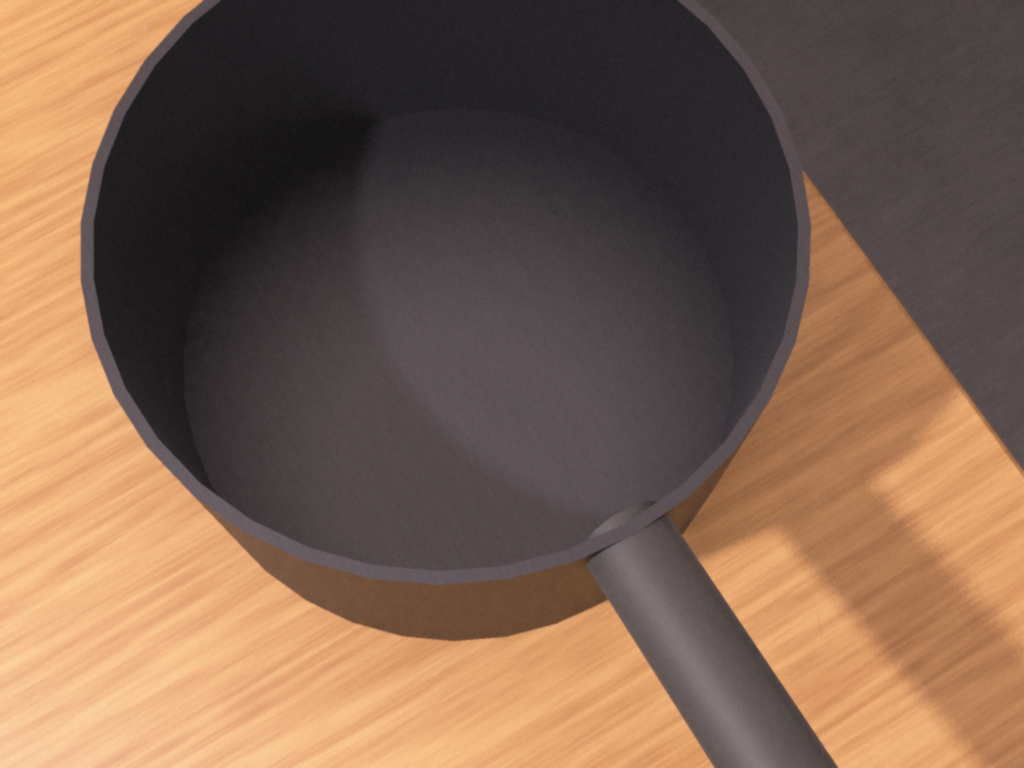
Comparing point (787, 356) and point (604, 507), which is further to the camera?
point (604, 507)

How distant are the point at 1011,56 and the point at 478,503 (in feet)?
3.164

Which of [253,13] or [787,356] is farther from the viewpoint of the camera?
[253,13]

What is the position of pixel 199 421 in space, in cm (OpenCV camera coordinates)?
(-8.9, 1.1, 43.5)

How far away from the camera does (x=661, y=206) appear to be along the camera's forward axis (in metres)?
0.457

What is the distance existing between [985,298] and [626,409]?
815 millimetres

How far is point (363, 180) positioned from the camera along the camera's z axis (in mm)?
459

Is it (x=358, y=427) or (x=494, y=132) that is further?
(x=494, y=132)

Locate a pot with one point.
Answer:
[463, 313]

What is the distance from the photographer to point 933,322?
117.1 cm

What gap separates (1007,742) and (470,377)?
17.8 centimetres

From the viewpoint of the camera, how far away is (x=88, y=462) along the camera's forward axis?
436 mm

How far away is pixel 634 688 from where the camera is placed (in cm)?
41.6

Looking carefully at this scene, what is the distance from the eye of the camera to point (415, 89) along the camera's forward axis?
45.4 cm

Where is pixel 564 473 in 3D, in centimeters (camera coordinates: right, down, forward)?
(1.5, 2.5, 43.1)

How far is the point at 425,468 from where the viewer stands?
431mm

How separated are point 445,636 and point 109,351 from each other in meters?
0.124

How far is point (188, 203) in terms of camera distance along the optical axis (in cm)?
42.0
